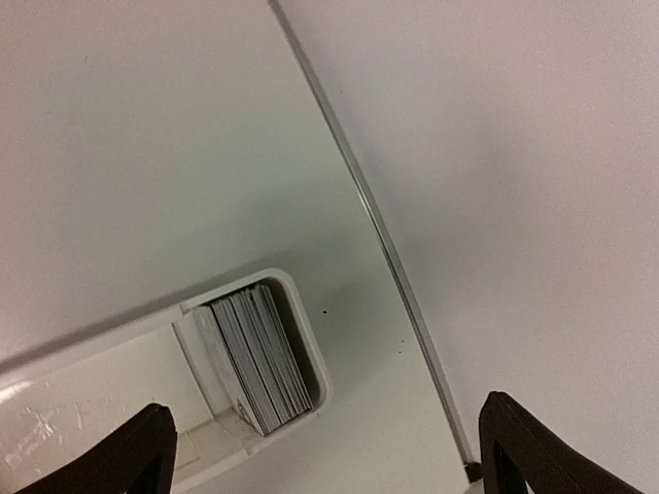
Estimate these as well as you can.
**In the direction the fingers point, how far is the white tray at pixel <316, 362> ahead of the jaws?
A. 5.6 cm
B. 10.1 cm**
B

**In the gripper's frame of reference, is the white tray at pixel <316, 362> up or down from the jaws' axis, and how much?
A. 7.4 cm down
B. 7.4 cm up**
A

